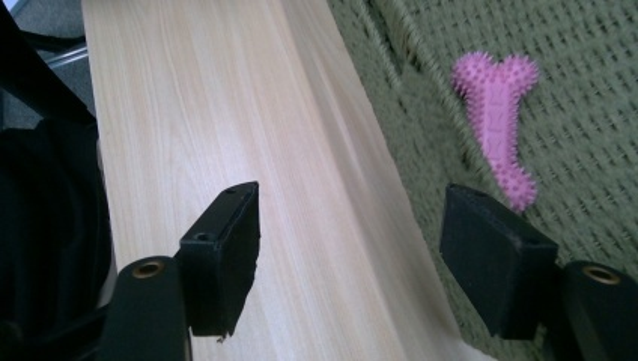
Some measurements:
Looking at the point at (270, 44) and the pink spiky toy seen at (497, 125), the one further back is the point at (270, 44).
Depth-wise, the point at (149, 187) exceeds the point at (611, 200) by 0.053 m.
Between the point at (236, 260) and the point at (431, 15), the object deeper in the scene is the point at (431, 15).
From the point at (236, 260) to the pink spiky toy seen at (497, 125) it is 0.206 m.
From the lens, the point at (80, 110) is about 0.558 m away.
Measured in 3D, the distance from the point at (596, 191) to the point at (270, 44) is 0.285 m.
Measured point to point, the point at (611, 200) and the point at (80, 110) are 0.709 m apart.
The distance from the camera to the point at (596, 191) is 0.227 m.
